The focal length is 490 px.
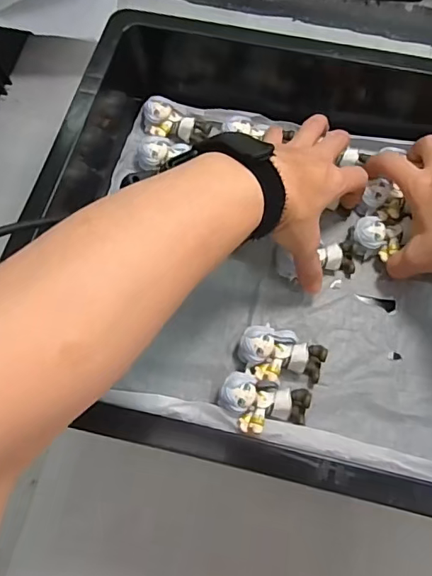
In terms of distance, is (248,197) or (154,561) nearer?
(248,197)

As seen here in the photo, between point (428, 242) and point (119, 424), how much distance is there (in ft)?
0.848

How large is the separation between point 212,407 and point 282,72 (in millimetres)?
303

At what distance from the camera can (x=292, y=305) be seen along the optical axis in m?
0.392

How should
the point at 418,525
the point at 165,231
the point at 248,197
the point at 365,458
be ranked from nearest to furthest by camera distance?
1. the point at 165,231
2. the point at 248,197
3. the point at 365,458
4. the point at 418,525

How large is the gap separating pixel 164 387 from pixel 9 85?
16.64 inches

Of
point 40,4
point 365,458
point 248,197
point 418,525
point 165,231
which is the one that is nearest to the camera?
point 165,231

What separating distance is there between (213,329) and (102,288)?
0.204 m

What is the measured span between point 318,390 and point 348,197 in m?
0.153

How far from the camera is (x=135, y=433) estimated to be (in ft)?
1.271

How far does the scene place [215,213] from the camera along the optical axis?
24.2 cm

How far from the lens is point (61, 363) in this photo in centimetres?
17.6

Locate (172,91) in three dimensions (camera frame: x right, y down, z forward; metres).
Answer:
(-0.040, -0.185, 0.443)

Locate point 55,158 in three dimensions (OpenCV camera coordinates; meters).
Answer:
(-0.115, -0.095, 0.352)

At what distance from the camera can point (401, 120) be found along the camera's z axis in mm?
423

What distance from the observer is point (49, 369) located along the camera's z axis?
17.3 centimetres

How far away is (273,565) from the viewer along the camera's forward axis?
41.2cm

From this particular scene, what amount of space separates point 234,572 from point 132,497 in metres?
0.098

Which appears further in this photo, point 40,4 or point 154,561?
point 40,4

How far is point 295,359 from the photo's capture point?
1.174 feet

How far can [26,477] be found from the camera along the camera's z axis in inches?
17.78

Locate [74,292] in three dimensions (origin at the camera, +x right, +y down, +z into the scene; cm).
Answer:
(-5.1, 0.0, 18.3)

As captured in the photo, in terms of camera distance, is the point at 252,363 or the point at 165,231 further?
the point at 252,363
